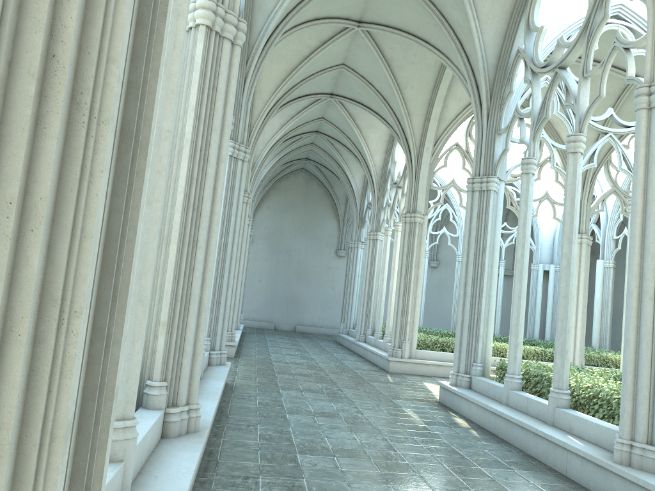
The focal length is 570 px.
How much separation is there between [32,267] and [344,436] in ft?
20.3

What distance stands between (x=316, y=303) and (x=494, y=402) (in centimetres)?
1881

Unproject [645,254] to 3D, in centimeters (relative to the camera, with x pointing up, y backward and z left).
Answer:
(-8, -548, -307)

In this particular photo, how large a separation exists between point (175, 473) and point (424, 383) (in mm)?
9446

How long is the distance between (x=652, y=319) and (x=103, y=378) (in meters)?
5.31

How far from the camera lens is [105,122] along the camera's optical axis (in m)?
1.22

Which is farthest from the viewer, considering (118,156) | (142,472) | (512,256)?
(512,256)

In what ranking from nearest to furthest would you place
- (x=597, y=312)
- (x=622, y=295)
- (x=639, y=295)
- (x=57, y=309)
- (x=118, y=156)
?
(x=57, y=309)
(x=118, y=156)
(x=639, y=295)
(x=597, y=312)
(x=622, y=295)

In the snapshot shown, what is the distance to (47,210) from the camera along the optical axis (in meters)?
1.13

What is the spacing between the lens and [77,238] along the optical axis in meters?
1.18

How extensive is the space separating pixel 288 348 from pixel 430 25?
10.6 meters

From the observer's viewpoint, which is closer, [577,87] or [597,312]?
[577,87]

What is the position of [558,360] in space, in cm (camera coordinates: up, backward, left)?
(-144, -708, -288)

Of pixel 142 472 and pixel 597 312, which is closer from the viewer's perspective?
pixel 142 472

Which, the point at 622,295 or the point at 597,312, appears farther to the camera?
the point at 622,295

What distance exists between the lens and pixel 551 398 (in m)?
7.04

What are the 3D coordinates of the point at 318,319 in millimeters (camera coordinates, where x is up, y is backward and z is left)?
(-3507, -26925, 440)

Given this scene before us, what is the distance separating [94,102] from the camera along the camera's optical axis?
1.21m

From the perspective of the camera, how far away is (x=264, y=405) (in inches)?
324

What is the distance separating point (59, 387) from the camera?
1.16 metres

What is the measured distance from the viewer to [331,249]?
27.3 meters

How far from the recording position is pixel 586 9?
1088 cm

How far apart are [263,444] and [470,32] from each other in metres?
7.74
